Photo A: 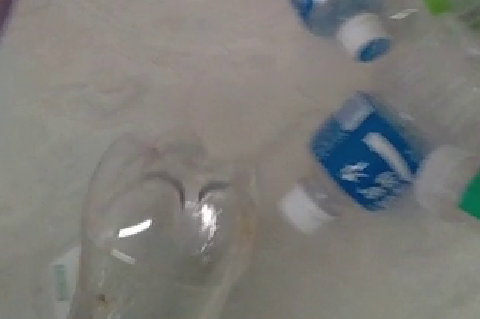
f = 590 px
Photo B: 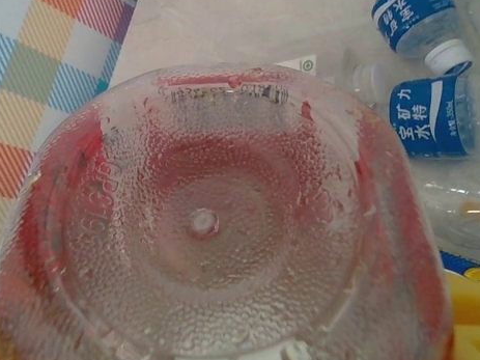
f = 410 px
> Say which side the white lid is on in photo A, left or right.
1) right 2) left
1) right
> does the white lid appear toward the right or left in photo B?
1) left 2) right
2) right
